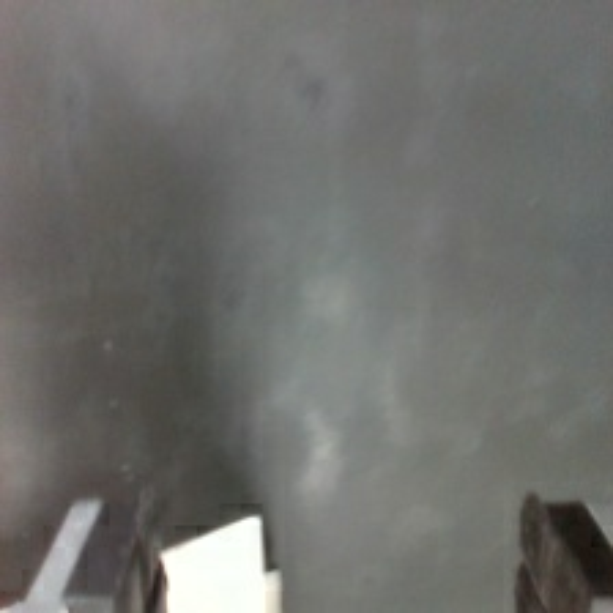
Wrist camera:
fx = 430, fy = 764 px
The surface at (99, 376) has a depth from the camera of 0.140 meters.
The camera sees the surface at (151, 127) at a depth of 0.123 meters.
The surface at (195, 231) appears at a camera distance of 0.133 meters.
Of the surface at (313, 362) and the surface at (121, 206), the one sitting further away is the surface at (313, 362).
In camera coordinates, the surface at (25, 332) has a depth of 0.132 meters.
